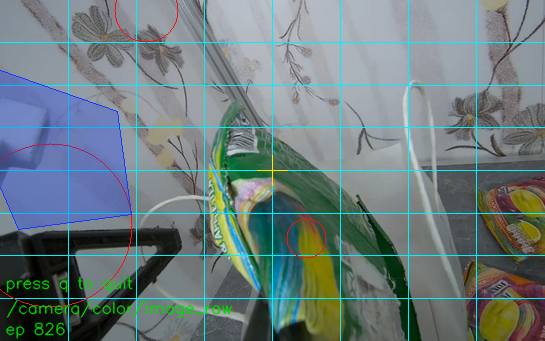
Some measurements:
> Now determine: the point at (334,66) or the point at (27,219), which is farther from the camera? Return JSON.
{"estimate": "point at (334,66)"}
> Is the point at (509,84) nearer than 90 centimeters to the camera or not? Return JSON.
{"estimate": true}
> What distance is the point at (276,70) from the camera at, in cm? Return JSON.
{"estimate_cm": 59.8}
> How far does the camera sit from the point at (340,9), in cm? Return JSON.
{"estimate_cm": 45.7}
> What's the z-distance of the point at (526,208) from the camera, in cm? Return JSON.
{"estimate_cm": 35.4}
